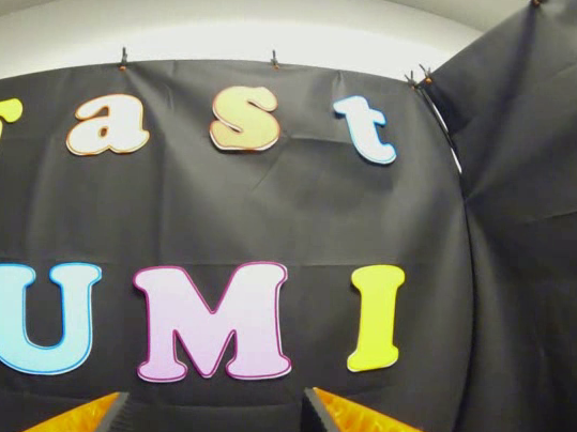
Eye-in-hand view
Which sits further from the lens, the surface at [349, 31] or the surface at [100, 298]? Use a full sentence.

Of the surface at [100, 298] and the surface at [349, 31], the more distant from the viewpoint is the surface at [349, 31].

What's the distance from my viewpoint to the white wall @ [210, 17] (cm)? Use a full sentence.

The z-distance from the camera to the white wall @ [210, 17] is 108.4 centimeters.

